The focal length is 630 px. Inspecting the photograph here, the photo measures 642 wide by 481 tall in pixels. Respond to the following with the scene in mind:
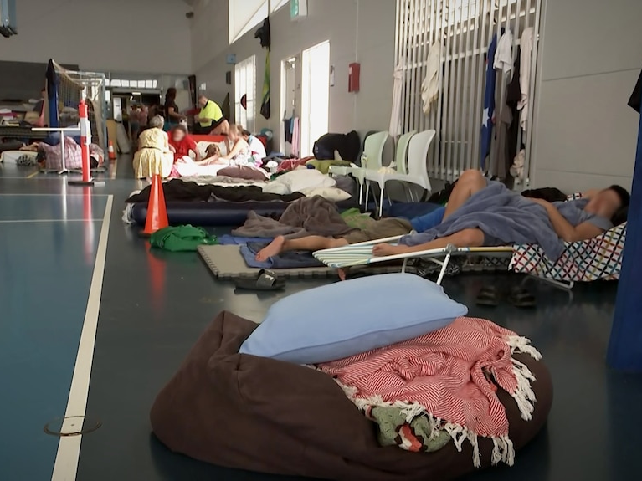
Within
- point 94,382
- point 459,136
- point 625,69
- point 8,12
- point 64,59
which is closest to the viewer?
point 94,382

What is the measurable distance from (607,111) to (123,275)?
3349mm

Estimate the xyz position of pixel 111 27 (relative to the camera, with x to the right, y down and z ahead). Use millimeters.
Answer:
(-6466, -6596, 19483)

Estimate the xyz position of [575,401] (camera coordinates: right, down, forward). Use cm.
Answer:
(87, 55, 215)

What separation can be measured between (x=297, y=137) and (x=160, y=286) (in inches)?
301

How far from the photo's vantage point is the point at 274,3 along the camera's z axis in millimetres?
12450

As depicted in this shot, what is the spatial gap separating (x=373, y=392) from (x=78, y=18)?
66.6 feet

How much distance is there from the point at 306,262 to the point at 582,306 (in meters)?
1.62

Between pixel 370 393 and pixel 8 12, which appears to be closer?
pixel 370 393

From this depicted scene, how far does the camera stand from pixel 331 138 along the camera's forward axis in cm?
842

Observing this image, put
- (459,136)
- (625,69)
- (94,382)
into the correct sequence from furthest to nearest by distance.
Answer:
(459,136) > (625,69) > (94,382)

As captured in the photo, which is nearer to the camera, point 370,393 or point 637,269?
point 370,393

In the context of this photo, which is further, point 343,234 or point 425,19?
point 425,19

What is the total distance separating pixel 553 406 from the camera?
211 centimetres

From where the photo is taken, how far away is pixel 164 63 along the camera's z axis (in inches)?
802

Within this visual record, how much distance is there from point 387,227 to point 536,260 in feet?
3.75

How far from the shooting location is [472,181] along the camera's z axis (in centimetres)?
423

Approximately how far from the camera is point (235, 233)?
16.0 feet

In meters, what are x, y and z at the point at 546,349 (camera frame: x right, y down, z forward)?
(0.96, 0.46, 2.66)

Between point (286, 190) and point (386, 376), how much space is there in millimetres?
4976

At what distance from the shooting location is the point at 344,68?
8670 millimetres

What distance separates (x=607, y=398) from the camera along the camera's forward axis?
85.8 inches

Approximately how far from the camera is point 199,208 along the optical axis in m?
5.38
